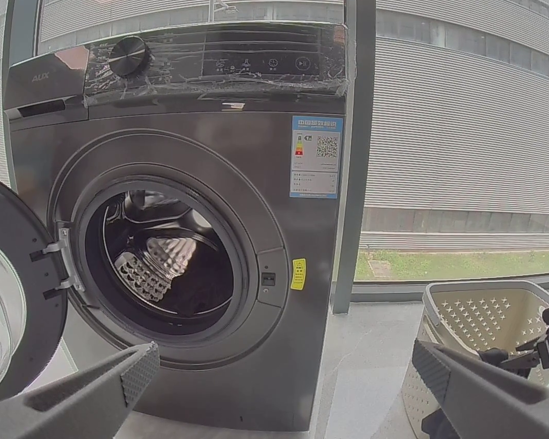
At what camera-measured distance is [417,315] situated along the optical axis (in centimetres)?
99.7

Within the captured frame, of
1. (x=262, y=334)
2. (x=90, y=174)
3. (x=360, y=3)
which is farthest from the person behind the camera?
(x=360, y=3)

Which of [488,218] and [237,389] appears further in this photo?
[488,218]

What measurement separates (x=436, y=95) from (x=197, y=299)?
1013mm

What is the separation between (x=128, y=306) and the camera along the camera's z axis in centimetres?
50.2

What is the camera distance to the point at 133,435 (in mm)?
518

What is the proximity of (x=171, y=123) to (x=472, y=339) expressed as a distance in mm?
952

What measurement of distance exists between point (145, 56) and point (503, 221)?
1423mm

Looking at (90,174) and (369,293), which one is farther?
(369,293)

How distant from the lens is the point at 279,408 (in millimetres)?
522

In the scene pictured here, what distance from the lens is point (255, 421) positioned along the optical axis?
1.786ft

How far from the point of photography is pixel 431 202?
3.193ft

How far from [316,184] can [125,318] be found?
0.44m

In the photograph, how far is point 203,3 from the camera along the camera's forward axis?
31.05 inches

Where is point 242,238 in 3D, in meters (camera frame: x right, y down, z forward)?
(-0.048, 0.028, 0.403)

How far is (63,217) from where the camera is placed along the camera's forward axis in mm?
412

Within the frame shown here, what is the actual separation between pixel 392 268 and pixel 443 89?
74.9cm

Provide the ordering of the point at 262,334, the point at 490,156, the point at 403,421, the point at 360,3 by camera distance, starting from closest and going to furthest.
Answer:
the point at 262,334, the point at 403,421, the point at 360,3, the point at 490,156

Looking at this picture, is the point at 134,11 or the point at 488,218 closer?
the point at 134,11

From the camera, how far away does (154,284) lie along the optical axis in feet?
1.79

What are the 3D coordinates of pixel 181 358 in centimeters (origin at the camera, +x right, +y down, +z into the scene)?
(-18.5, 27.6, 48.6)

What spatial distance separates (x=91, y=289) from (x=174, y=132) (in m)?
0.35

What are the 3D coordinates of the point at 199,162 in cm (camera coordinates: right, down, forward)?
(-10.5, -7.8, 36.3)
